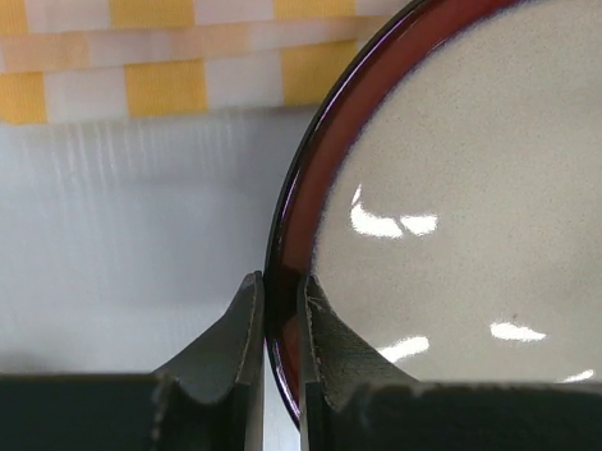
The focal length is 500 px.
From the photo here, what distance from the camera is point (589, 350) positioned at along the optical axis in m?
0.17

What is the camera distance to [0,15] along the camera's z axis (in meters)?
0.15

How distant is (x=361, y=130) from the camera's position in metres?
0.14

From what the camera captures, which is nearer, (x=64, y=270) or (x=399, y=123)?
(x=399, y=123)

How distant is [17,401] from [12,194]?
0.15 meters

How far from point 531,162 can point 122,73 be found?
127 millimetres

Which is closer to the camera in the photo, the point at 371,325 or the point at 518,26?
the point at 518,26

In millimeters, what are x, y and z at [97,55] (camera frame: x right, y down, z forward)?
(-63, -52, 152)

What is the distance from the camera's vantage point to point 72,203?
16.7cm

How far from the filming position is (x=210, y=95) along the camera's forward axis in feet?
0.52

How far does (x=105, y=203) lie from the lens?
0.550 ft

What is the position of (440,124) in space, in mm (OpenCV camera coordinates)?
(38, -28, 141)

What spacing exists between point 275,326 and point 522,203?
8.3cm

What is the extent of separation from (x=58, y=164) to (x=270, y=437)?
5.02 inches

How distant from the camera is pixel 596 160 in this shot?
15.4 cm

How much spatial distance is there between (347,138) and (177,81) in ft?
0.20

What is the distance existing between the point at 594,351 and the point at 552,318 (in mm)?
23

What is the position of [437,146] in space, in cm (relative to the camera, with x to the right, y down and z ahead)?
(3.7, -2.2, 14.3)

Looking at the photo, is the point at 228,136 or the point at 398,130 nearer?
the point at 398,130

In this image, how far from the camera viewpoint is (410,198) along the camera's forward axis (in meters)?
0.15

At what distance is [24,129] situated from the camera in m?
0.16
